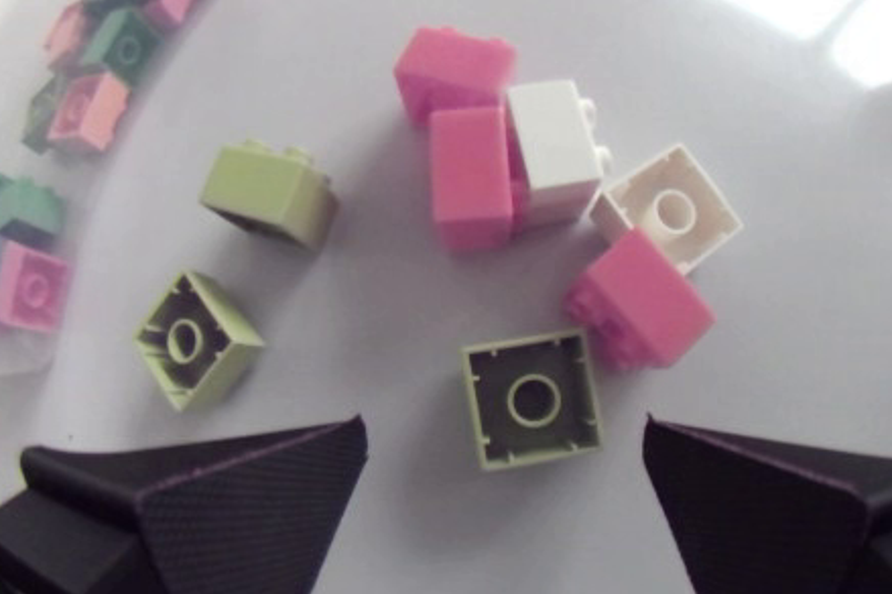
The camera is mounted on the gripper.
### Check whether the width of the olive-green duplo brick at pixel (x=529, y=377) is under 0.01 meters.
no

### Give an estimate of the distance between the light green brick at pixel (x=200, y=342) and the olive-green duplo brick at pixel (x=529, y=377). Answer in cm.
9.6 centimeters

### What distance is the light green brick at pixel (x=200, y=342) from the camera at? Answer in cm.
11.4 centimeters

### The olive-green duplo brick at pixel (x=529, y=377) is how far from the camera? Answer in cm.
11.4 centimeters

